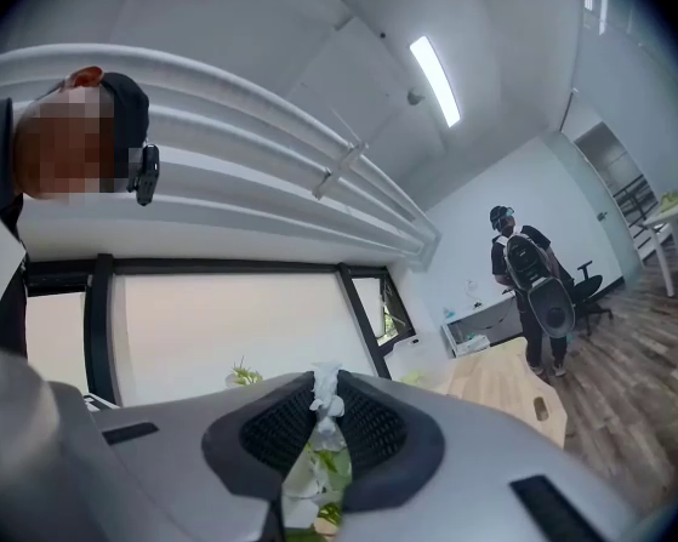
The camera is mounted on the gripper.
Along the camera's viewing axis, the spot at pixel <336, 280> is 1.7m out.
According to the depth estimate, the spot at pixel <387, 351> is 1.6m from the camera.
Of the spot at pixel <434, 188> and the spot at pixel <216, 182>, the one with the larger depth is the spot at pixel <434, 188>.
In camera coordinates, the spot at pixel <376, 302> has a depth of 2.1m.
